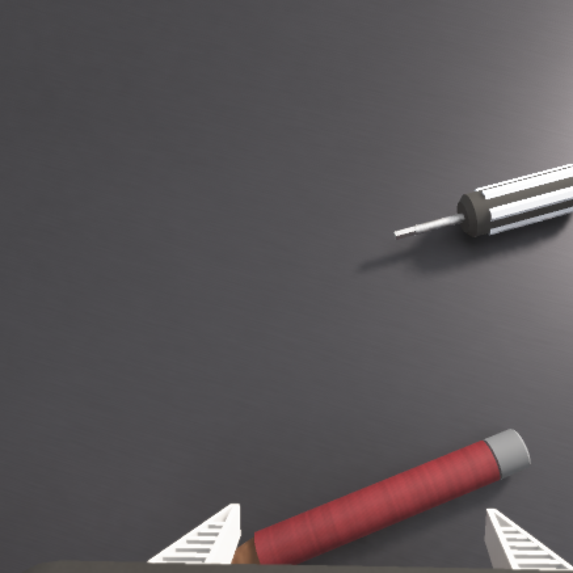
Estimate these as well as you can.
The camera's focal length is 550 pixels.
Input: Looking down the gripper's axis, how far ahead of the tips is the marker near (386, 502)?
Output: 5.2 cm
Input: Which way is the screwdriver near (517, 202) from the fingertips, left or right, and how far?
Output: right 7.2 cm
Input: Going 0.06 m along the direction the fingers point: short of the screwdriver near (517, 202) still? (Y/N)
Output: Y
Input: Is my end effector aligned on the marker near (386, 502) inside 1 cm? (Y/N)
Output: N
